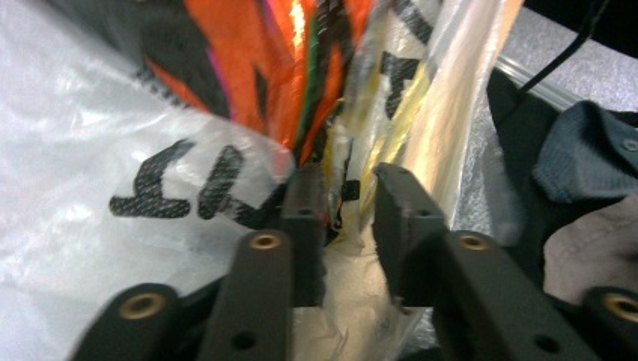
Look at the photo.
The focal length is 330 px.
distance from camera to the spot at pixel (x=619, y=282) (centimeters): 22.8
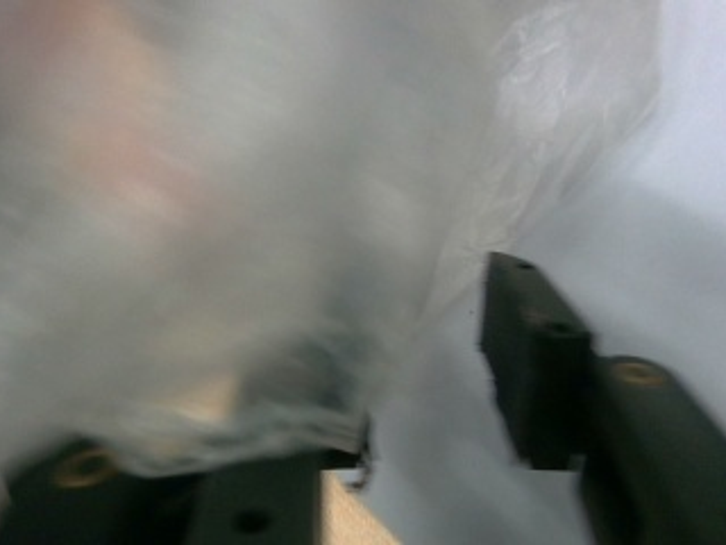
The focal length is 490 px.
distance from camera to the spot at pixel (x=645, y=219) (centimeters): 13.4
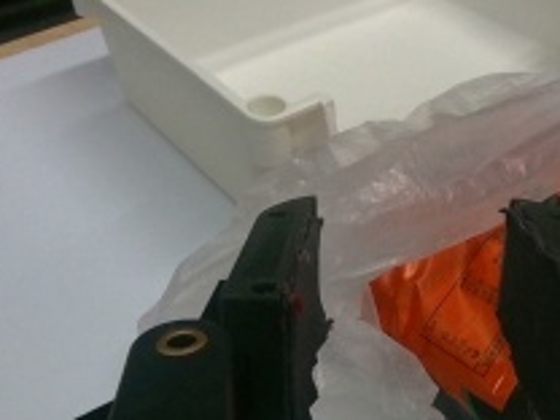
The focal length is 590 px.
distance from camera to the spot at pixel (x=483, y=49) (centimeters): 42.7
